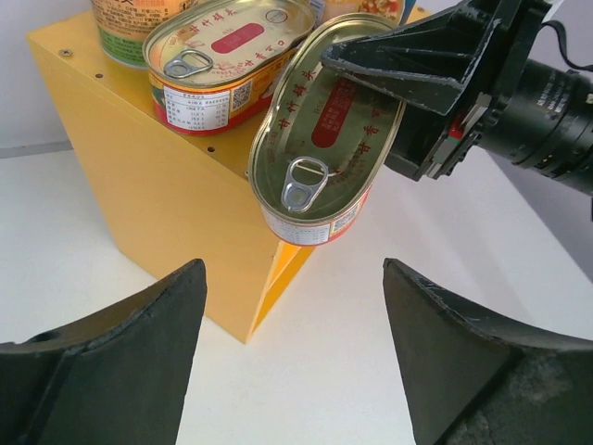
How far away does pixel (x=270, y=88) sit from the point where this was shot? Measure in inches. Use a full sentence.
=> Pixel (x=270, y=88) lies at roughly 10.2 inches from the camera.
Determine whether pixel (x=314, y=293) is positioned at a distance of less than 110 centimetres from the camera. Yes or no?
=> Yes
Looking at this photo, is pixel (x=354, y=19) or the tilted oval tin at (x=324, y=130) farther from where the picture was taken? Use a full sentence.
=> In terms of distance to the camera, between pixel (x=354, y=19) and the tilted oval tin at (x=324, y=130) the larger belongs to pixel (x=354, y=19).
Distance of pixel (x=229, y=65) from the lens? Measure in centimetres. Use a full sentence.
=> The estimated depth of pixel (x=229, y=65) from the camera is 23.1 centimetres.
